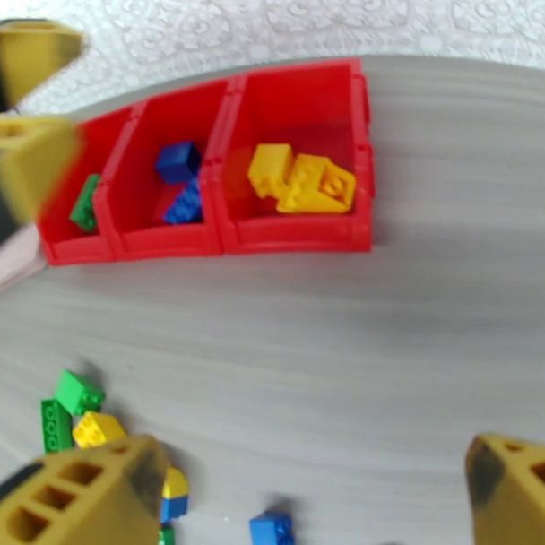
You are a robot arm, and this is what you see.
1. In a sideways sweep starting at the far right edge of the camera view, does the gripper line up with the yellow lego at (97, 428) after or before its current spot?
After.
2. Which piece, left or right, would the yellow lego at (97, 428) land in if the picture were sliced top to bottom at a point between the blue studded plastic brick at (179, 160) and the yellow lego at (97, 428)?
Left.
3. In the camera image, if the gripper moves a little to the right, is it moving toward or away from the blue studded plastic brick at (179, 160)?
Away from.
